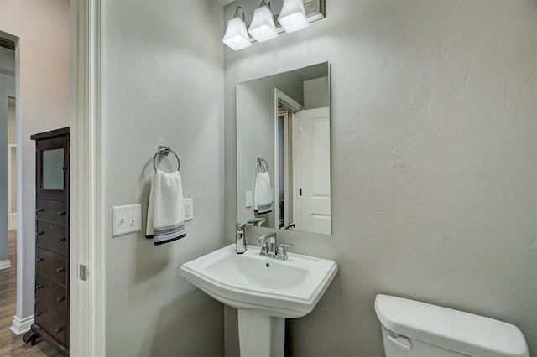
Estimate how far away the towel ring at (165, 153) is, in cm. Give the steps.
Edge pixels: (152, 161), (180, 161)
Actual span: about 13.2 cm
Span in pixels = 180 - 152 = 28 px
Focal length: about 240 px
Depth = focal length * actual span / span in pixels = 240 * 13.2 / 28 = 113.1 cm
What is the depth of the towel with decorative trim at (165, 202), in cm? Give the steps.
Edge pixels: (159, 170), (159, 244)
Actual span: about 33.9 cm
Span in pixels = 244 - 170 = 74 px
Depth = focal length * actual span / span in pixels = 240 * 33.9 / 74 = 109.9 cm
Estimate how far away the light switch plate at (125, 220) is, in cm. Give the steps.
Edge pixels: (127, 205), (127, 234)
Actual span: about 12.3 cm
Span in pixels = 234 - 205 = 29 px
Depth = focal length * actual span / span in pixels = 240 * 12.3 / 29 = 101.8 cm
